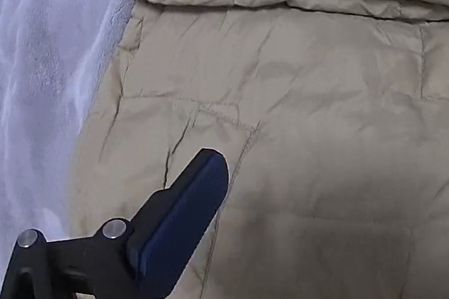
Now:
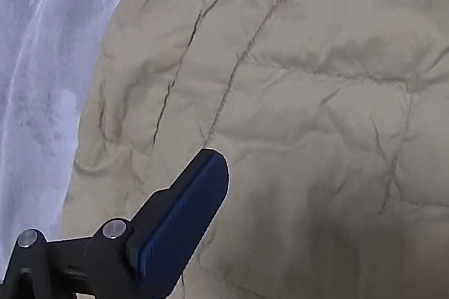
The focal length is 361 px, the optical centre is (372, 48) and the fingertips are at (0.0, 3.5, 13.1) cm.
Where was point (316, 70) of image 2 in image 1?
[306, 212]
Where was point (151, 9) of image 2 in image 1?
[116, 143]
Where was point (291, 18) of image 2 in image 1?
[269, 155]
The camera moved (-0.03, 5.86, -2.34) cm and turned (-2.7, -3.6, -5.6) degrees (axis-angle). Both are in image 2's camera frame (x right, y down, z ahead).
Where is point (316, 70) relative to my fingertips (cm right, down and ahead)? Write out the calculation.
Same point in image 1: (306, 212)
Lens distortion: too large to triangulate
Depth by eye ≈ 19.2 cm
Right of the camera = (x - centre x) · depth / focal length = (316 - 372) · 19.2 / 361 = -3.0 cm
Down from the camera = (y - centre y) · depth / focal length = (70 - 48) · 19.2 / 361 = 1.2 cm
From the fingertips = (right, down, depth) - fingertips = (-3.0, 1.2, 19.2) - (0.0, 3.5, 13.1) = (-3.0, -2.3, 6.1) cm
Between the fingers? no
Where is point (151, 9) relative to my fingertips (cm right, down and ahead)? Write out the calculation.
Same point in image 1: (116, 143)
Lens distortion: too large to triangulate
Depth by eye ≈ 20.4 cm
Right of the camera ≈ -14.5 cm
Down from the camera ≈ -2.6 cm
From the fingertips = (right, down, depth) - fingertips = (-14.5, -2.6, 20.4) - (0.0, 3.5, 13.1) = (-14.5, -6.1, 7.3) cm
Between the fingers? no
